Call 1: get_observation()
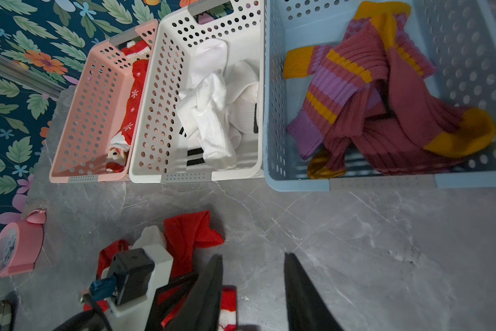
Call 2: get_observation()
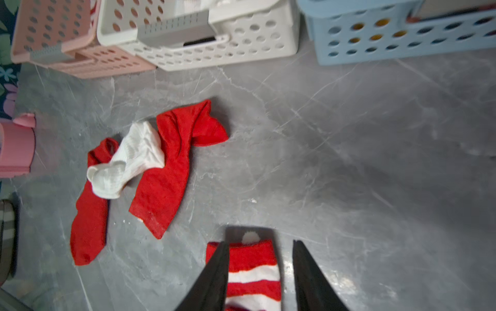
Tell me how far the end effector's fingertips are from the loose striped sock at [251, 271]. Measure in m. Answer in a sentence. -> From the fingertips, the distance to the loose striped sock at [251, 271] comes to 0.100 meters.
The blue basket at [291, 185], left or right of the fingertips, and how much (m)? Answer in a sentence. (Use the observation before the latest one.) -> I need to move sideways to line up with the blue basket at [291, 185], and the move is 0.043 meters to the right.
